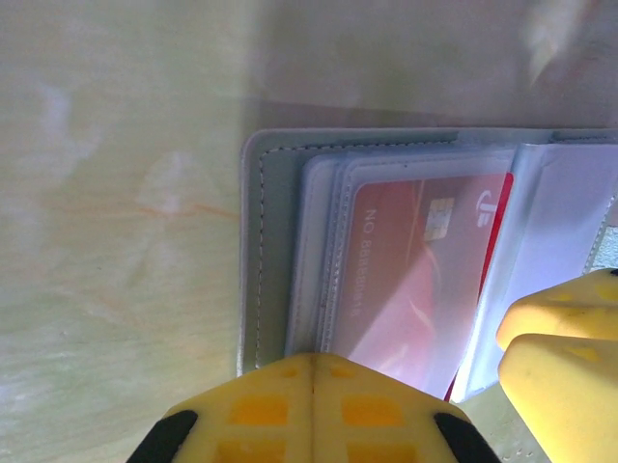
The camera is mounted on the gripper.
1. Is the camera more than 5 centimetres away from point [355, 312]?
yes
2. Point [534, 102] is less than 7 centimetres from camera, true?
no
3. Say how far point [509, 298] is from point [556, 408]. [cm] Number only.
5.9
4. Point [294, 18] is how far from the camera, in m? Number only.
0.069
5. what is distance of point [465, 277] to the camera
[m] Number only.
0.110
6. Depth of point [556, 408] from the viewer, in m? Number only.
0.081
